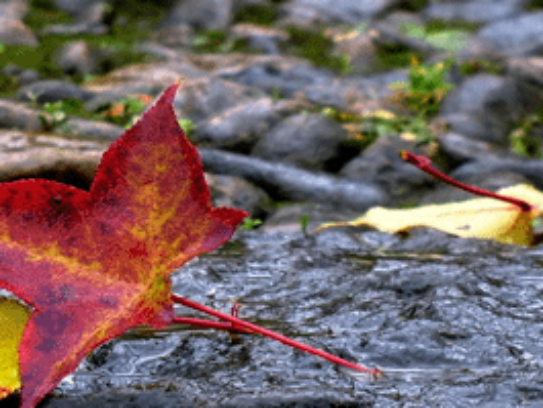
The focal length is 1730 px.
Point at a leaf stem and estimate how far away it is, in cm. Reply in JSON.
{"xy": [259, 333], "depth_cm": 48.2}
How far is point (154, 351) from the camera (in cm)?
48.4
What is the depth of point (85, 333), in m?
0.428
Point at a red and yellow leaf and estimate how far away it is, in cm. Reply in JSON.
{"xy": [91, 242], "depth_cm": 43.9}
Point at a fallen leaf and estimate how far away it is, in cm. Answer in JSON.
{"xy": [541, 208], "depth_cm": 61.0}
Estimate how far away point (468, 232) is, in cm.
60.4
